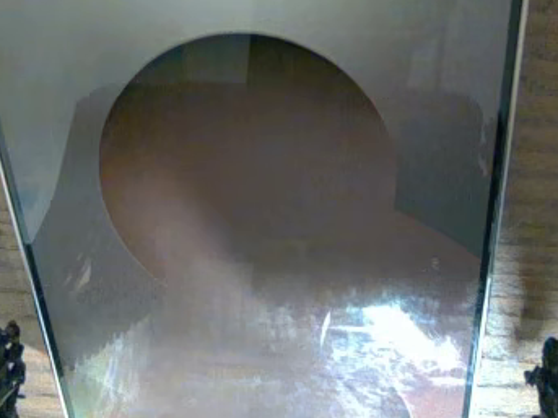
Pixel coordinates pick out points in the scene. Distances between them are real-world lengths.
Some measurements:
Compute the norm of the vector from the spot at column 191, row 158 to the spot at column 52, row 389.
about 6.2 centimeters
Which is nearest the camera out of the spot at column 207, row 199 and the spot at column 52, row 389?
the spot at column 207, row 199
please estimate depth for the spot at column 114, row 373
about 10.4 centimeters
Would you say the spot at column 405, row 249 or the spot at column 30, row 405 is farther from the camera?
the spot at column 30, row 405
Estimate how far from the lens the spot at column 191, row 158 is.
about 8.4 centimeters
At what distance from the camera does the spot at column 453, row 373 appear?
about 10.2 centimeters
